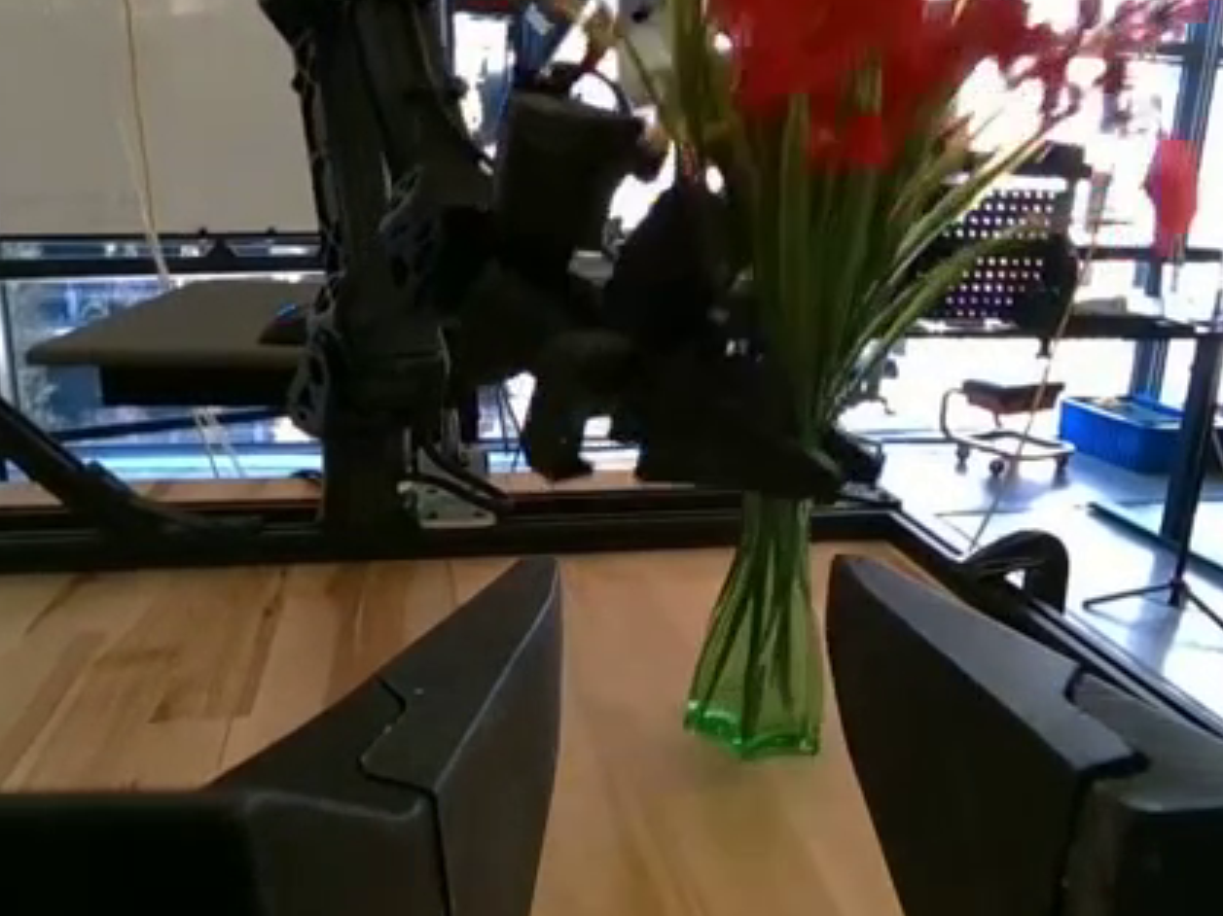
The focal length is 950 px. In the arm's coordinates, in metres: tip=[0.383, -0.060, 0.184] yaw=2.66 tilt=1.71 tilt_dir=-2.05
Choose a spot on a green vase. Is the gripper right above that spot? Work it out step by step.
Green vase: pixel (760, 678)
Going straight down, the gripper lands: below the picture
Error right in the picture ≈ 0.057 m
Error up in the picture ≈ 0.266 m
Picture right, in the arm's axes = (cos(yaw), sin(yaw)) = (cos(2.66), sin(2.66)) = (-0.886, 0.463)
Picture up, in the arm's axes = (-sin(yaw), cos(yaw)) = (-0.463, -0.886)
Move = error right × picture right + error up × picture up = 0.057 × (-0.886, 0.463) + 0.266 × (-0.463, -0.886) = (-0.174, -0.209) m
New position = tip + move = (0.383, -0.060) + (-0.174, -0.209) = (0.209, -0.269) m
Distance to move = √((-0.174)² + (-0.209)²) = 0.272 m
Lined up (within 0.02 m)? 0.272 ≥ 0.02, so no
